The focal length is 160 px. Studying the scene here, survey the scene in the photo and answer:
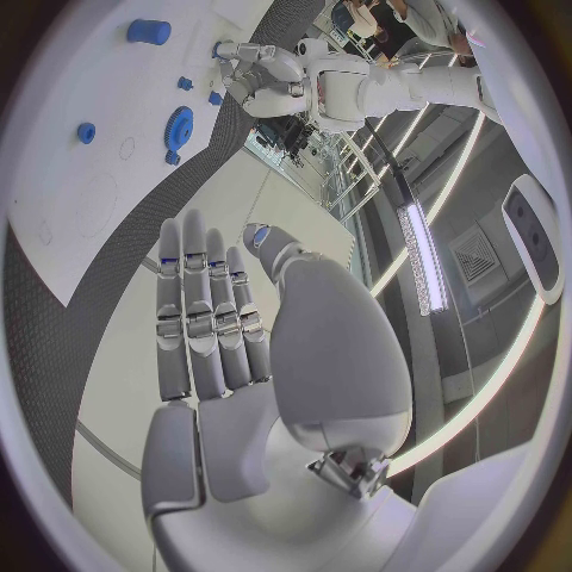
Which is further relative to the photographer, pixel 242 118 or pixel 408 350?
pixel 408 350

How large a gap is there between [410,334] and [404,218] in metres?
1.938

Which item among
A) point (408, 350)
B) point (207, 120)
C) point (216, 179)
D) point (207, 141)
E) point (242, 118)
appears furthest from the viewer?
point (408, 350)

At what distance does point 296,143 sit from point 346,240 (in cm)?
111.7

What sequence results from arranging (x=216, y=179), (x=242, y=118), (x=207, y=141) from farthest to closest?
(x=216, y=179), (x=242, y=118), (x=207, y=141)

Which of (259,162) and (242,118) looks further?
(259,162)

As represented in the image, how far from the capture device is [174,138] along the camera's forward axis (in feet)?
0.571

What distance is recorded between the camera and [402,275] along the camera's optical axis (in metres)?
1.962

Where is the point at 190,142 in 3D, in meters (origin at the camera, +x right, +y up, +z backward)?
(-0.179, 0.228, -0.242)

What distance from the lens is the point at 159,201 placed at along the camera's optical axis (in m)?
0.261

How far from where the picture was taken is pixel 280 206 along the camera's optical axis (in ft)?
4.476

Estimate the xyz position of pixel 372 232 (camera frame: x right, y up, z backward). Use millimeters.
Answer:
(1684, 780, -2625)

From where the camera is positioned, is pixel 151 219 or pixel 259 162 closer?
pixel 151 219

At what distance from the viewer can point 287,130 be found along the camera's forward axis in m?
1.515

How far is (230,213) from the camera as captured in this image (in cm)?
130.8

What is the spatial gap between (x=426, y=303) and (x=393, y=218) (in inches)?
94.26

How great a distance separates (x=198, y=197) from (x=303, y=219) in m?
0.943

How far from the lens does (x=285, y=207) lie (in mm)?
1370

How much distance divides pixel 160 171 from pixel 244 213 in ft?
3.892

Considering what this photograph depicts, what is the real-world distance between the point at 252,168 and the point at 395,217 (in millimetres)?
2313

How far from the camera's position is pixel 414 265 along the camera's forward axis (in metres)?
0.493

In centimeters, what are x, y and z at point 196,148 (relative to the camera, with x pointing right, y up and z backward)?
(-18.7, 24.5, -28.1)

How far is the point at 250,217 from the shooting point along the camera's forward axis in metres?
1.348
